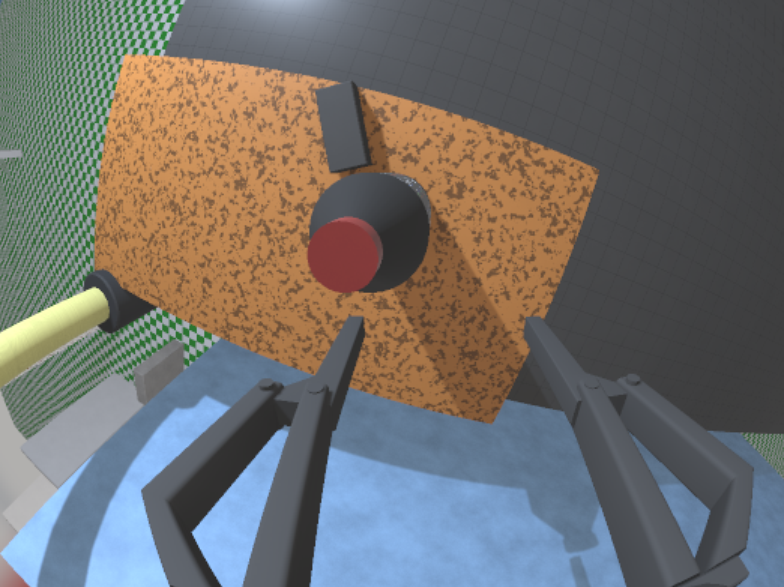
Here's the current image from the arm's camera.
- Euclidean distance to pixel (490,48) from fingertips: 26cm
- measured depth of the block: 28cm
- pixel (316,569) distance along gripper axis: 7cm
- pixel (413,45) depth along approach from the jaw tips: 19cm
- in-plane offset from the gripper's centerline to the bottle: 4cm left / 4cm up
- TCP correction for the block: 8cm left / 10cm up
